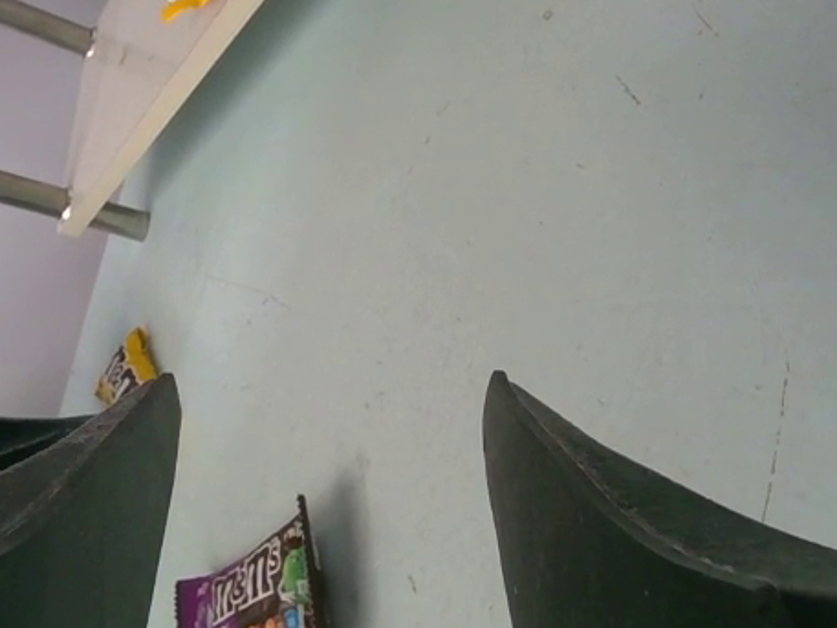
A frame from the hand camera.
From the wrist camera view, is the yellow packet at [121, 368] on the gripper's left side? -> Yes
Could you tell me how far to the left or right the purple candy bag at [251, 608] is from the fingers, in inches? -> It's 1.4 inches left.
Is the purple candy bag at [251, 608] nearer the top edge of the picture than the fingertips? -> No.
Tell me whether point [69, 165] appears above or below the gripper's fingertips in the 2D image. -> In the 2D image, point [69, 165] is above the gripper's fingertips.
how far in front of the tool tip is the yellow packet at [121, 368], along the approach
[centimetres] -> About 23.6 centimetres along the axis.
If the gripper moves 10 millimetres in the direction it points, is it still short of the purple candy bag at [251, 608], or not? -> Yes
